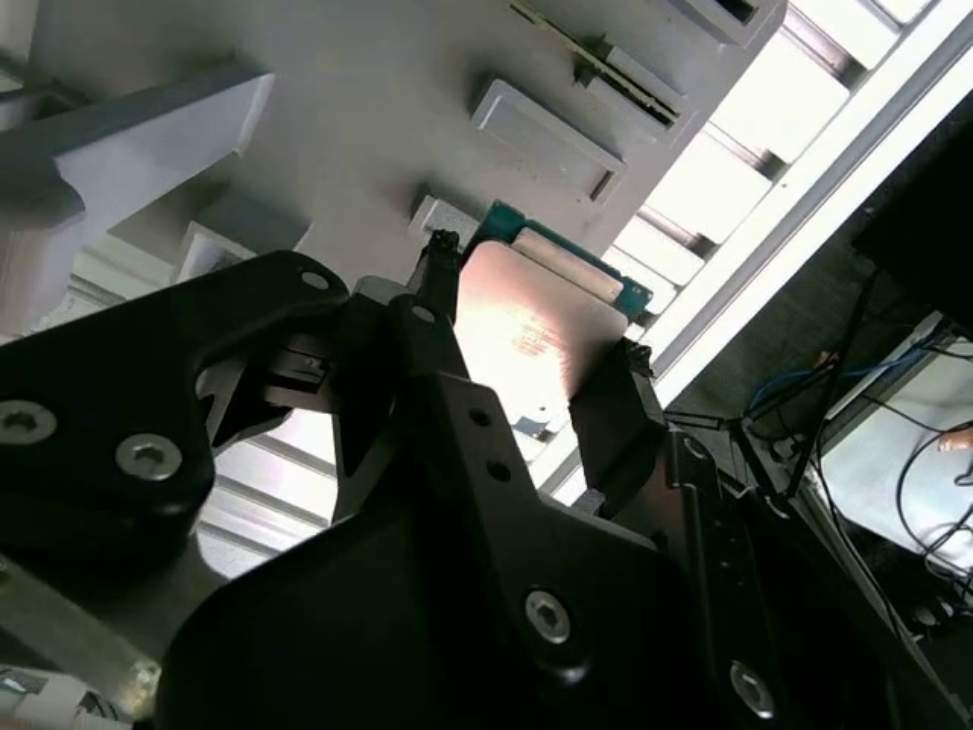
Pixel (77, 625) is 20 centimeters above the table.
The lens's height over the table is 24 centimeters.
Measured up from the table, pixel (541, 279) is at 11 centimeters.
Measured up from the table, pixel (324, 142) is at 0 centimeters.
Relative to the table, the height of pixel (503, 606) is 20 centimeters.
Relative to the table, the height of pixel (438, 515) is 18 centimeters.
